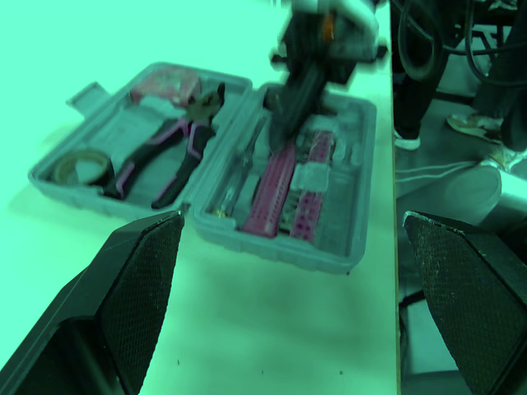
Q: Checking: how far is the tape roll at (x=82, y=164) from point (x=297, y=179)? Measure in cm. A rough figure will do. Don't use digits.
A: seventeen centimetres
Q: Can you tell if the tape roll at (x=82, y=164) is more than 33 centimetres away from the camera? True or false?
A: false
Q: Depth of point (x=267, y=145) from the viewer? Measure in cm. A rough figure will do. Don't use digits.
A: twenty-eight centimetres
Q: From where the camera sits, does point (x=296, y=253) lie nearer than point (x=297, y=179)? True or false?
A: true
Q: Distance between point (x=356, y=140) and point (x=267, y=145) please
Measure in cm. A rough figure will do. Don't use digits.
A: nine centimetres
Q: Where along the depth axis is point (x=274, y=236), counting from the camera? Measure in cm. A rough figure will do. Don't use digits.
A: twenty-two centimetres
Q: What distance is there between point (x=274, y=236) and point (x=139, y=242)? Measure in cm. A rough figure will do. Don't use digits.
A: fifteen centimetres
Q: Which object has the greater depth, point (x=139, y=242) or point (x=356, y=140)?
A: point (x=356, y=140)
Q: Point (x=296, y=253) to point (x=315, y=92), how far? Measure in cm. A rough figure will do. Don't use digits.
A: twelve centimetres
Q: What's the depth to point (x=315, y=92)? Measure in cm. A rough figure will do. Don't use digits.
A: twenty-four centimetres
